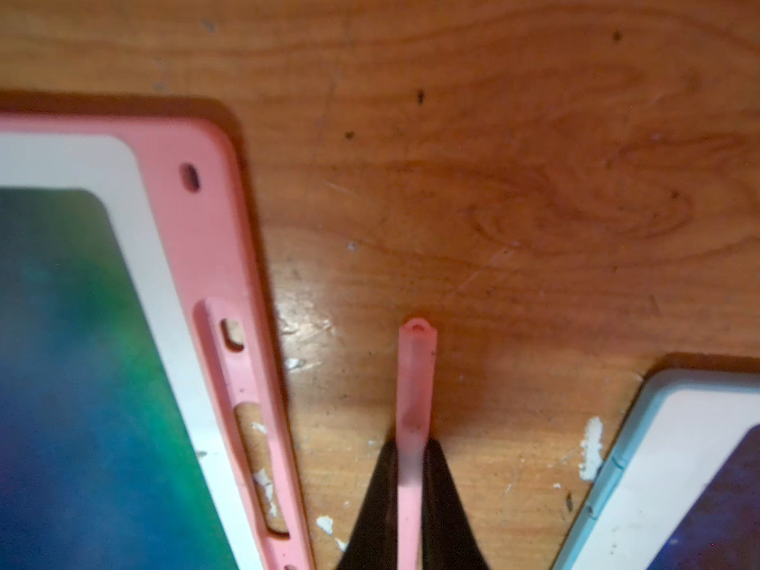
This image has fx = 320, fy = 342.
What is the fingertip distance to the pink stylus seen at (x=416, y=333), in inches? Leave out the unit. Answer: 1.7
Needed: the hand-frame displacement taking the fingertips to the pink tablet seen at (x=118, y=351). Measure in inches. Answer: 2.8 to the left / 1.6 up / 0.1 back
